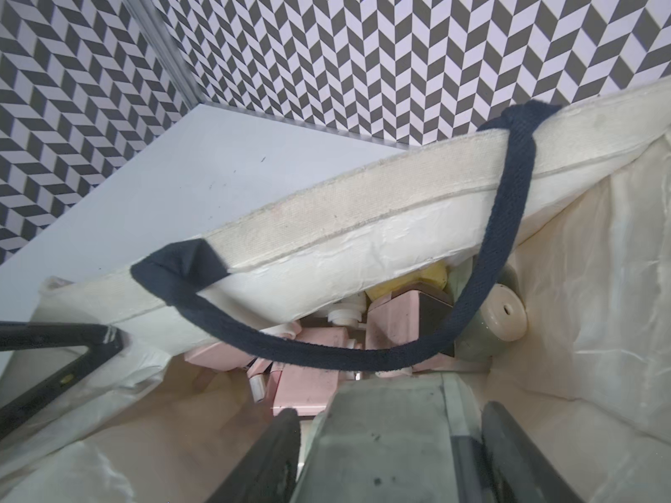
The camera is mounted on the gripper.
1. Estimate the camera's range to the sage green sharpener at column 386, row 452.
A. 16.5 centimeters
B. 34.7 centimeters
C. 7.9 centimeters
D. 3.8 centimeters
C
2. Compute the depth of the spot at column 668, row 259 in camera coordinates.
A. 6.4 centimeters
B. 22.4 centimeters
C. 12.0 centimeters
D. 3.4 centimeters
C
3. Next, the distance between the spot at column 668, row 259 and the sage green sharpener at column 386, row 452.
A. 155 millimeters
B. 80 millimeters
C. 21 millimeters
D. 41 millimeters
A
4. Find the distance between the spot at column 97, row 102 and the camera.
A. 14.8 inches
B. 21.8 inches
B
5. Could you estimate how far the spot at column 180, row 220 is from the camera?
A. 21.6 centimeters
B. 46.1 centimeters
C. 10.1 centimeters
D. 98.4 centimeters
B
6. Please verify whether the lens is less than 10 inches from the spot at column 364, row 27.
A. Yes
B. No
B
